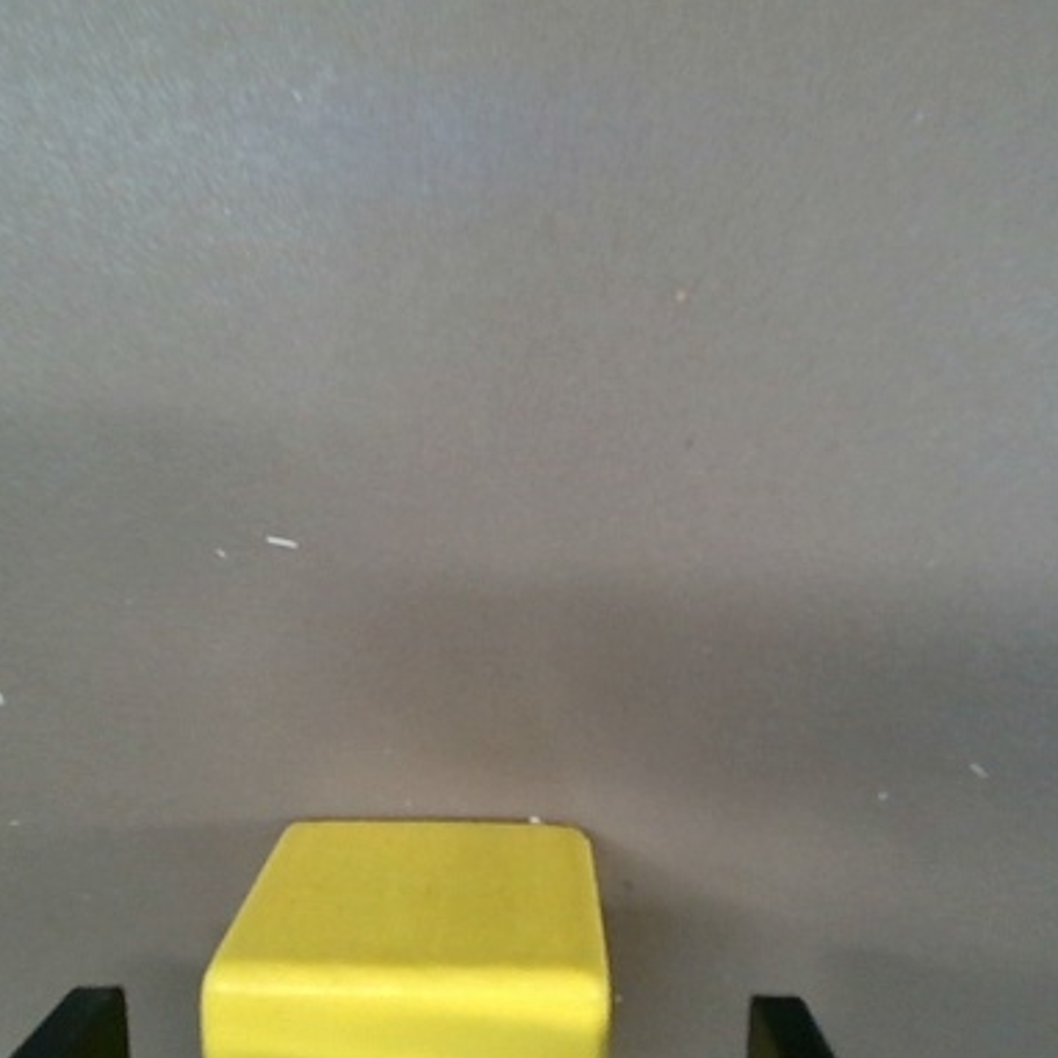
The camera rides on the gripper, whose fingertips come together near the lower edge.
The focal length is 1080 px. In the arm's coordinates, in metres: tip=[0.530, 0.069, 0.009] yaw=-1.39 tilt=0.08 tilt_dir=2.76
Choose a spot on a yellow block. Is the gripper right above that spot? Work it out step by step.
Yellow block: at (405, 981)
Going straight down, the gripper lands at: (448, 1023)
Error right in the image ≈ -0.002 m
Error up in the image ≈ 0.023 m
Image right, in the arm's axes = (cos(yaw), sin(yaw)) = (cos(-1.39), sin(-1.39)) = (0.180, -0.984)
Image up, in the arm's axes = (-sin(yaw), cos(yaw)) = (0.984, 0.180)
Move = error right × image right + error up × image up = -0.002 × (0.180, -0.984) + 0.023 × (0.984, 0.180) = (0.022, 0.006) m
New position = tip + move = (0.530, 0.069) + (0.022, 0.006) = (0.552, 0.075) m
Length of the move = √(0.022² + 0.006²) = 0.023 m
Lined up (within 0.02 m)? 0.023 ≥ 0.02, so no
